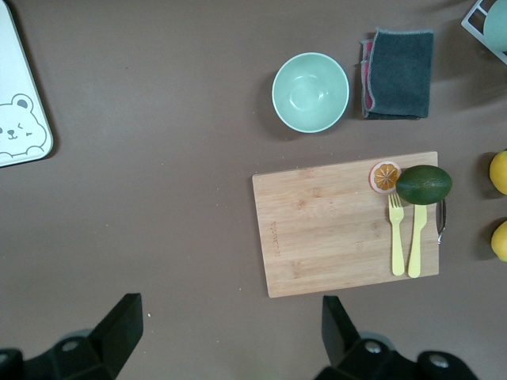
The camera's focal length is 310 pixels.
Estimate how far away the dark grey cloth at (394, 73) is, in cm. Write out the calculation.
Real span ≈ 11.7 cm
Edges: (361, 73), (430, 75)
Apparent span = √((430 - 361)² + (75 - 73)²) = 69 px
Depth = focal length × real span / apparent span = 310 × 11.7 / 69 = 52.6 cm
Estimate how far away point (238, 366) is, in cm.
62.8
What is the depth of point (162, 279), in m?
0.588
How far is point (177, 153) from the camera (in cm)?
54.2
